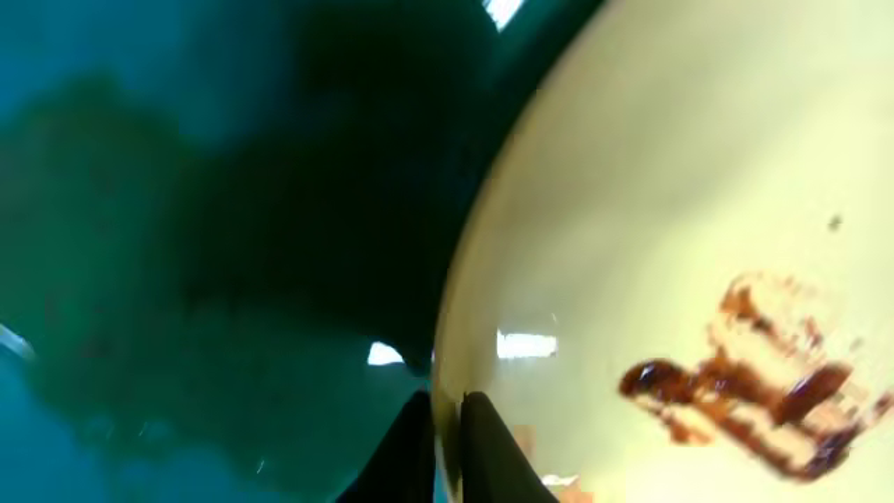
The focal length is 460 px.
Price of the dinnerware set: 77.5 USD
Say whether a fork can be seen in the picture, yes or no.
No, there's no fork.

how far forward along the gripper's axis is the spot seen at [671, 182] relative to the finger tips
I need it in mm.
About 20 millimeters.

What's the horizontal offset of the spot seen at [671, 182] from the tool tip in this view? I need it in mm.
Right 47 millimeters.

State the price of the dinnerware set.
The dinnerware set costs 77.5 USD.

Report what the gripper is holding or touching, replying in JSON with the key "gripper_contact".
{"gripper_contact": "rim of a pale plate or dish"}

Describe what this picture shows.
A blurry close-up shows dark gripper tips at the rim of a pale cream dish with reddish-brown smears on it, beside a glossy blue-green surface.

